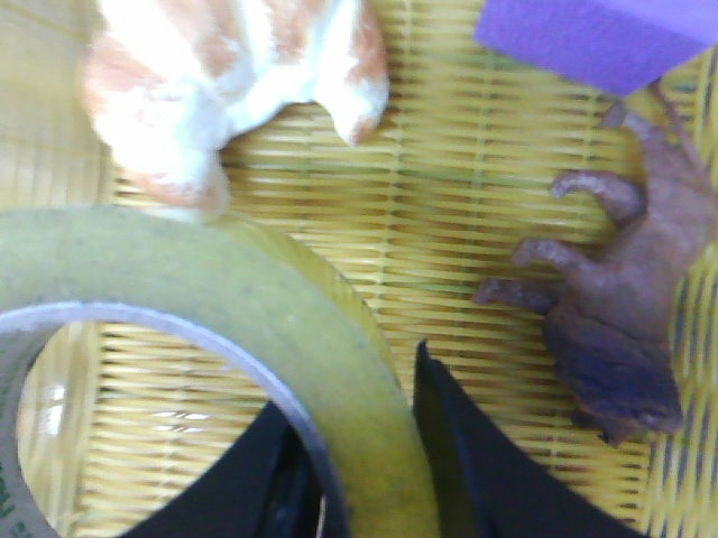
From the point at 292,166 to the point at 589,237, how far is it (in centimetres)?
11.5

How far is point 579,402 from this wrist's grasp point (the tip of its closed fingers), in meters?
0.102

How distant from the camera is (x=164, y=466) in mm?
211

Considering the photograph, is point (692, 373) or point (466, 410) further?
point (692, 373)

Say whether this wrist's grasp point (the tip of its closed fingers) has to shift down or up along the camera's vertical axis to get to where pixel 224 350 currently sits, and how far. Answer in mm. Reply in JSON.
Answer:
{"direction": "up", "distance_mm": 18}

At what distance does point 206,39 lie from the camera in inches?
6.36

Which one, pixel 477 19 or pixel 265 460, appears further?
pixel 477 19

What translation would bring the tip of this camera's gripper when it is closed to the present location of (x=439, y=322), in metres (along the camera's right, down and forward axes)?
(0.029, -0.006, 0.095)

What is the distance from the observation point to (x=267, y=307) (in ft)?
0.271

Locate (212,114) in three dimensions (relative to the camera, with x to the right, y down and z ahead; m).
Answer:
(-0.046, -0.046, 0.179)

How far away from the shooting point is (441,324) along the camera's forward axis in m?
0.212

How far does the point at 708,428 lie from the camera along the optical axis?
0.619 feet

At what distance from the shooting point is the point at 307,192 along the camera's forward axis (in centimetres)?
21.3

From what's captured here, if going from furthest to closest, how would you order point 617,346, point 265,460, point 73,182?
point 73,182, point 617,346, point 265,460

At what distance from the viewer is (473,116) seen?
210 mm

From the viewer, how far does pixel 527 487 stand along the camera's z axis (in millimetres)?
70

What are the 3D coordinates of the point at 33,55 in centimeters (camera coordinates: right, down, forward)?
(-10.6, -6.6, 18.3)

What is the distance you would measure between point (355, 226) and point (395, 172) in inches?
1.03

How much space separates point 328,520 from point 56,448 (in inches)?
6.40

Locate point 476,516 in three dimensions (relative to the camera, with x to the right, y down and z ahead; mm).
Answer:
(14, 30, 64)

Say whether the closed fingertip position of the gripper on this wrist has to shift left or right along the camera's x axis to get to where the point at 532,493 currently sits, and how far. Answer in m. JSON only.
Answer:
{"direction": "right", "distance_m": 0.019}

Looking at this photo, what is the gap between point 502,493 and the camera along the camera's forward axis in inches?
2.70

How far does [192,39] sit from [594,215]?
15.2 cm

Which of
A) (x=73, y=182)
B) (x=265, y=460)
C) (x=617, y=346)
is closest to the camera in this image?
(x=265, y=460)

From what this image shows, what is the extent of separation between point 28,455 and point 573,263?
0.655 feet

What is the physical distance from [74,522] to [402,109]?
199 millimetres

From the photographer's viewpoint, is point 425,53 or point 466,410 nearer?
point 466,410
